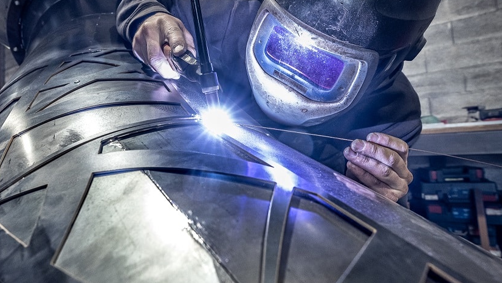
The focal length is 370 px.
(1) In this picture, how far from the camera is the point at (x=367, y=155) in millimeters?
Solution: 550 mm
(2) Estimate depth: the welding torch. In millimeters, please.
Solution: 463 mm
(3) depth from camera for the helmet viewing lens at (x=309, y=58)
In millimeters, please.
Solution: 472 mm
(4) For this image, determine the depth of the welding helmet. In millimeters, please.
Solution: 455 mm
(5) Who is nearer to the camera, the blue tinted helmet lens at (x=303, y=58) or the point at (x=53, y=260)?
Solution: The point at (x=53, y=260)
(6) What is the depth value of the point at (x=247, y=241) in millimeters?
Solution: 254 mm
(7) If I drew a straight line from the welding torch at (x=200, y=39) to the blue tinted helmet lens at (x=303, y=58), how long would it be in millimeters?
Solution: 135 mm
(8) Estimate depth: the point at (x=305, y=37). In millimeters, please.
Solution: 467 mm
